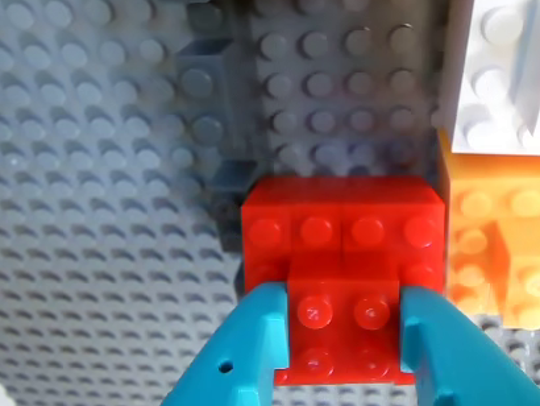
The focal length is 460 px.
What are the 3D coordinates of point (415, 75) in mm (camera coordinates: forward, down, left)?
(80, -23, -26)

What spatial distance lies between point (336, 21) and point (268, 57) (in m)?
0.014

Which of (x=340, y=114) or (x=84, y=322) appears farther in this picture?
(x=84, y=322)

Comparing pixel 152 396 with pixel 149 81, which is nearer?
pixel 149 81

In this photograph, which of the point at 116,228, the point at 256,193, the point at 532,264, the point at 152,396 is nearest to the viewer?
the point at 532,264

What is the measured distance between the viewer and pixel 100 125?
0.099m

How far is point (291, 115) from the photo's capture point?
0.089 m

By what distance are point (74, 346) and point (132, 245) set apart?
49mm

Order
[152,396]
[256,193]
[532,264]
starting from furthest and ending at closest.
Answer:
[152,396] → [256,193] → [532,264]

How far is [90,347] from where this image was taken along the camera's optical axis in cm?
14.6

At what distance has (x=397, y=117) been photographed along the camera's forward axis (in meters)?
0.084

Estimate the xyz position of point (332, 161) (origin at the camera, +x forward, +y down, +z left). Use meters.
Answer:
(0.093, -0.009, -0.013)

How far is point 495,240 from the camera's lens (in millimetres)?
72

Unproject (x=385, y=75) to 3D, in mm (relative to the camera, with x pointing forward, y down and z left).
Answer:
(81, -23, -21)

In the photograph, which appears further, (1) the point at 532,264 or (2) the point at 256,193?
(2) the point at 256,193

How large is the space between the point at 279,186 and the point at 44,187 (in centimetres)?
5.9

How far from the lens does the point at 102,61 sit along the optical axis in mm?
91

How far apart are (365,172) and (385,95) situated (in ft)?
0.057

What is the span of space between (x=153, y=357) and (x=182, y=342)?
0.042 ft

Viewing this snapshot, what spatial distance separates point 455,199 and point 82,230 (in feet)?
0.290

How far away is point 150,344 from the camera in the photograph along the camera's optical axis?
5.54 inches

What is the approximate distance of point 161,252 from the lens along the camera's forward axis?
11.8 cm

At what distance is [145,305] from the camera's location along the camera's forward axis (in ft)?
0.429
